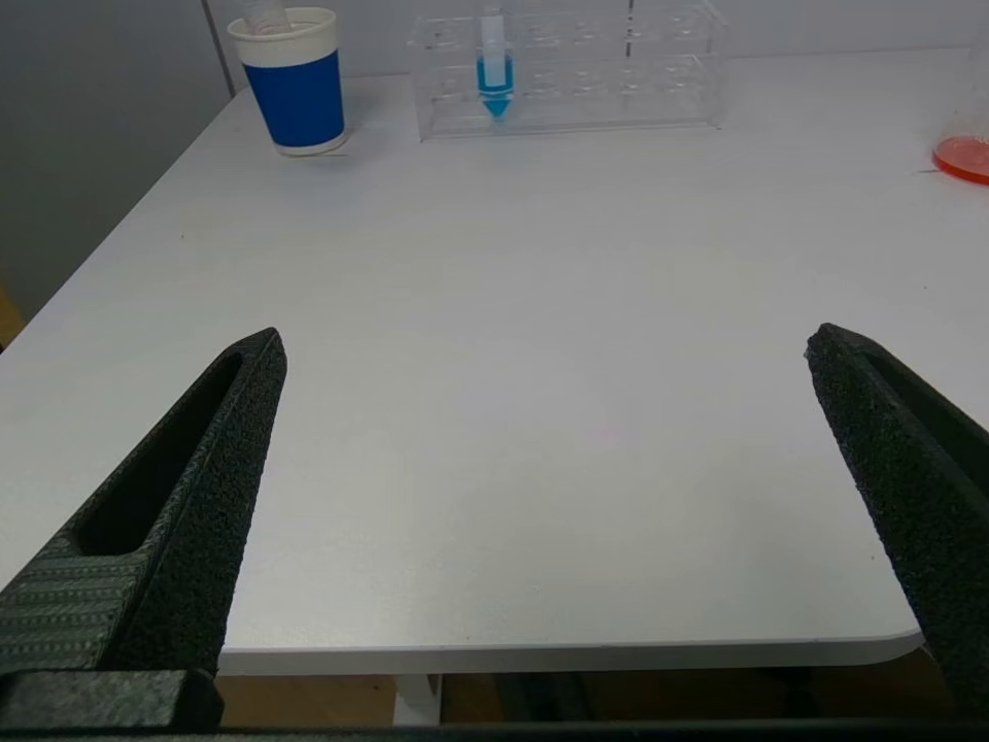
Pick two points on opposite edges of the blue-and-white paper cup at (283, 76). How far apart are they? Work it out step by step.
True size ≈ 6.6 cm
Opposite edges: (247, 80), (339, 72)
Size in the image = sqrt((339 - 247)^2 + (80 - 72)^2) = 92 px
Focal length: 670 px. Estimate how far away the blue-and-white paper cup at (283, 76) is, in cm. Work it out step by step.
Distance = focal length * true size / size in the image = 670 * 6.6 / 92 = 48.1 cm
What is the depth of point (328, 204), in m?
0.460
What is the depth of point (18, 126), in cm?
79.9
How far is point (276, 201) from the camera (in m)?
0.467
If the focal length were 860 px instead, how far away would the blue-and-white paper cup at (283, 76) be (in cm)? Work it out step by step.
Distance = focal length * true size / size in the image = 860 * 6.6 / 92 = 61.7 cm
